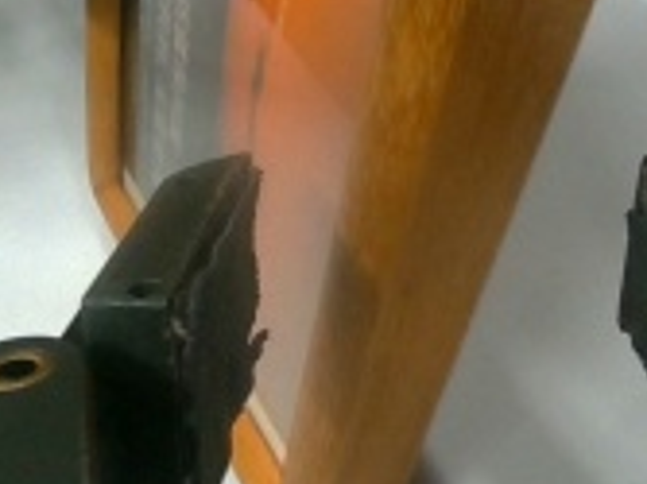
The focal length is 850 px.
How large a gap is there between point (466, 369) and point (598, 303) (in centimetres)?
3.3

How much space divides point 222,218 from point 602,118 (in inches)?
6.04

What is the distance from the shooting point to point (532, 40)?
75mm

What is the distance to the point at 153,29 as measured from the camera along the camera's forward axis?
0.167 meters

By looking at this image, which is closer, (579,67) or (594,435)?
(594,435)

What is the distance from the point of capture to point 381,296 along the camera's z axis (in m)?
0.095

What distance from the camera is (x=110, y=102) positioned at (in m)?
0.208

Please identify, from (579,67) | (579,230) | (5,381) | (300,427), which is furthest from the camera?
(579,67)

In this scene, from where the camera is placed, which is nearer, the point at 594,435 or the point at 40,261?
the point at 594,435

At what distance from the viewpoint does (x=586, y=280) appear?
0.618 ft

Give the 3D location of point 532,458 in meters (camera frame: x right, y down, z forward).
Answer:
(0.042, 0.043, 0.170)

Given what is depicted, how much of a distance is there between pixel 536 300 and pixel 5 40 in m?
0.215

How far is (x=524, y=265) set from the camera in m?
0.194

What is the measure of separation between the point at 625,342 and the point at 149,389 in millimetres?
133

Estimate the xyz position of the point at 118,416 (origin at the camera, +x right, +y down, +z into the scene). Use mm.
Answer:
(-17, 14, 71)

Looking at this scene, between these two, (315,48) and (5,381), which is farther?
(315,48)

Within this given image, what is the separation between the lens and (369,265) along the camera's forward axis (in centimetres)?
9.3

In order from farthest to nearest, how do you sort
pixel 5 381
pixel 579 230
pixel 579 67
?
pixel 579 67
pixel 579 230
pixel 5 381

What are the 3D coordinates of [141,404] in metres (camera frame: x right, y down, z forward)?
(-0.015, 0.013, 0.071)

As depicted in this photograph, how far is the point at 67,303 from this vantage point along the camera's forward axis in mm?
224

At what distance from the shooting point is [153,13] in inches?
6.50

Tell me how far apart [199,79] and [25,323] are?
0.109 m

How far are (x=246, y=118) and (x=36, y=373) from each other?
0.066 m
